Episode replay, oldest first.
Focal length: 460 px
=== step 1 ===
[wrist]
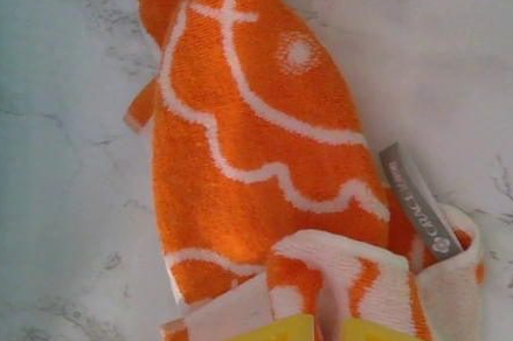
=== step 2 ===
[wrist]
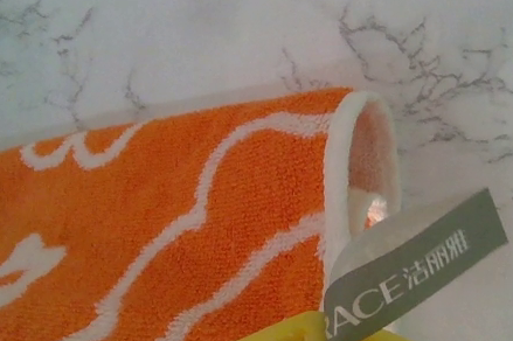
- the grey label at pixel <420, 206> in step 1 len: 6 centimeters
